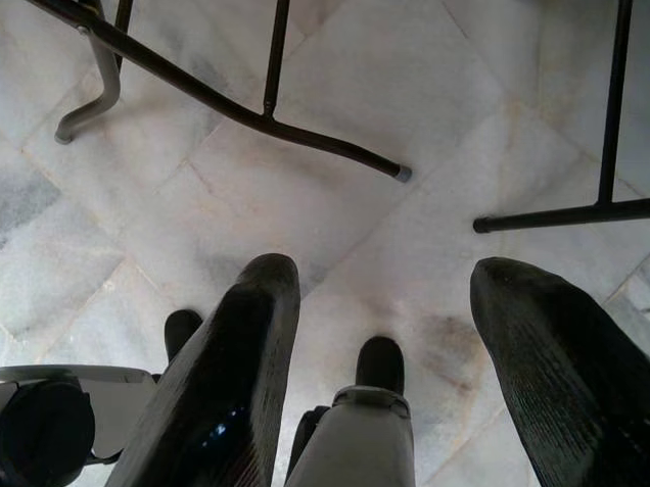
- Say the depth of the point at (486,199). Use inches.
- 25.5 inches
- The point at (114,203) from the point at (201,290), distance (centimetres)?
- 22.7 centimetres
